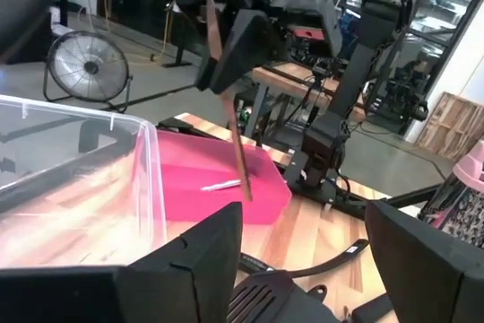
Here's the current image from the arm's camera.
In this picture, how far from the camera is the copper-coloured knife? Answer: 27.1 centimeters
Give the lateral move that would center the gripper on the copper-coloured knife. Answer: left: 7.4 centimeters
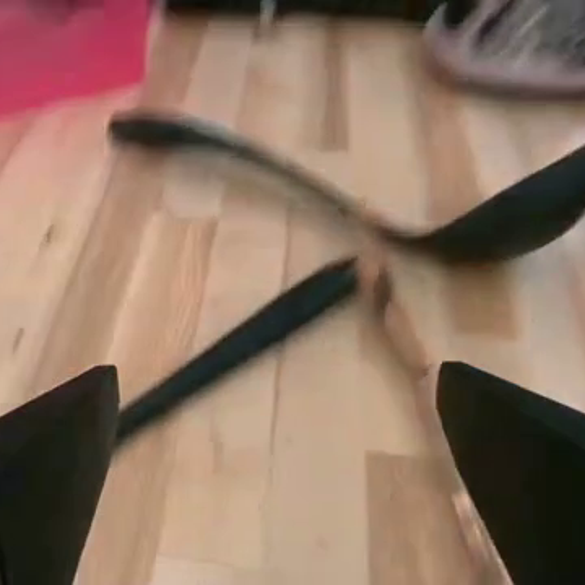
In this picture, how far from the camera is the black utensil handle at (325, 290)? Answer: 29.2 centimeters
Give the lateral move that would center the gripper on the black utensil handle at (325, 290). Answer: right: 3.8 centimeters
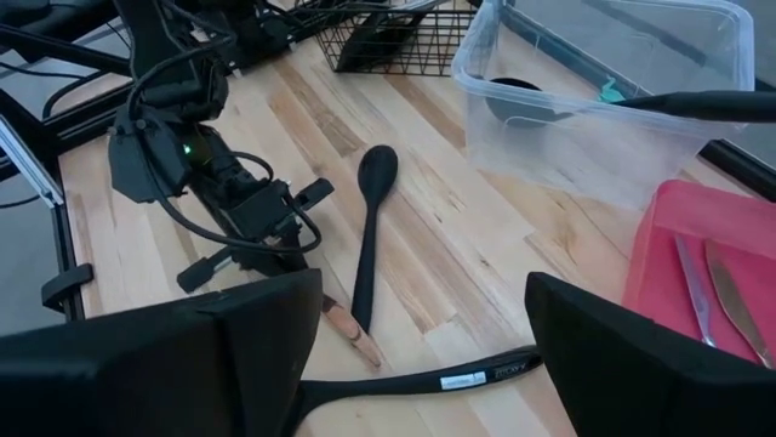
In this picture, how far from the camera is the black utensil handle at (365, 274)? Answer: 44.1 centimeters
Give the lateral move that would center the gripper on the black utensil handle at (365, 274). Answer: left: 3.6 centimeters
